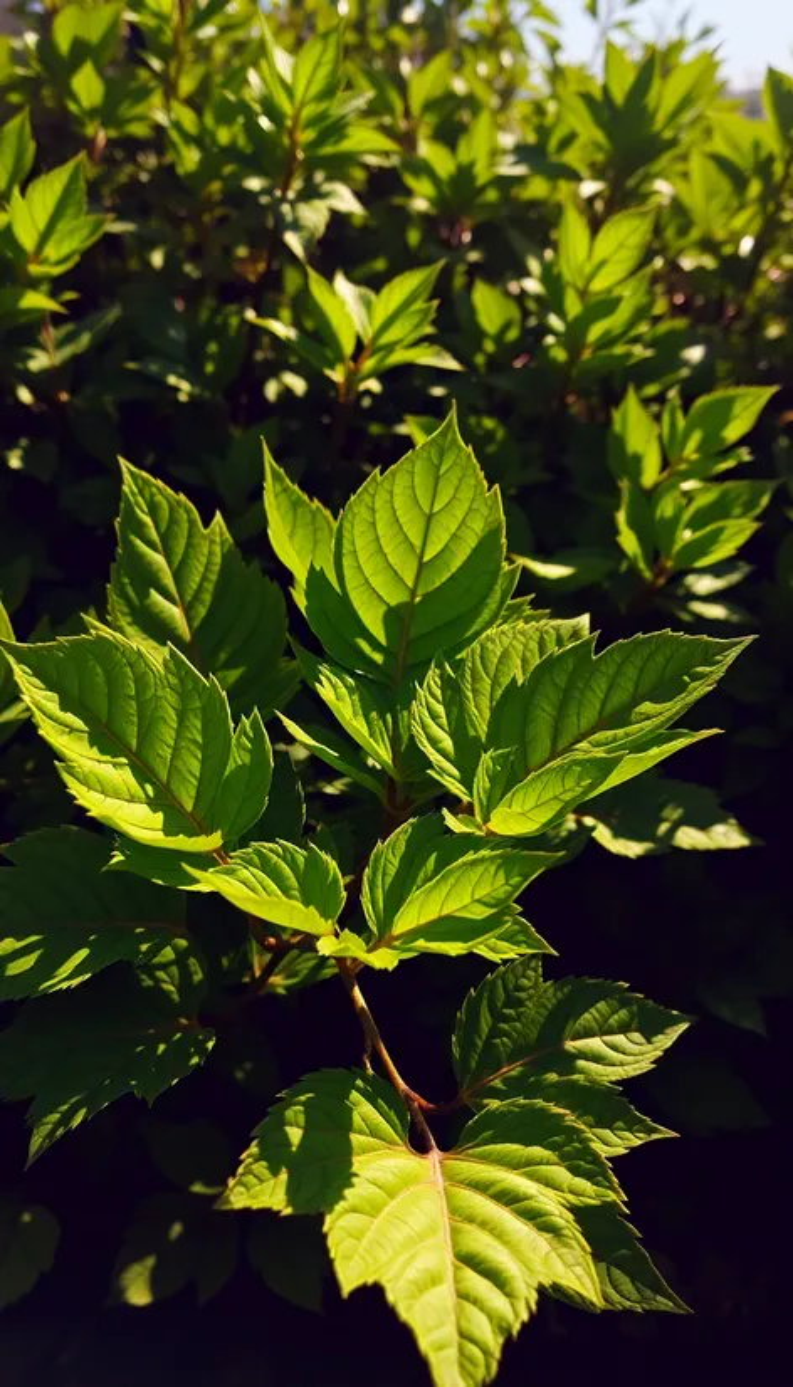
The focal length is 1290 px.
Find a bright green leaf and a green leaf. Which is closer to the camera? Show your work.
Bright green leaf: pixel (195, 593), depth ≈ 35.3 cm
Green leaf: pixel (414, 563), depth ≈ 31.4 cm
Depths: 31.4 < 35.3
Answer: green leaf
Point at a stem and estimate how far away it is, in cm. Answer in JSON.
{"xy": [383, 1055], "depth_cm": 31.1}
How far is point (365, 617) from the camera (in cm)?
32.0
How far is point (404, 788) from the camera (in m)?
0.33
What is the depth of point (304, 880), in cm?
28.6
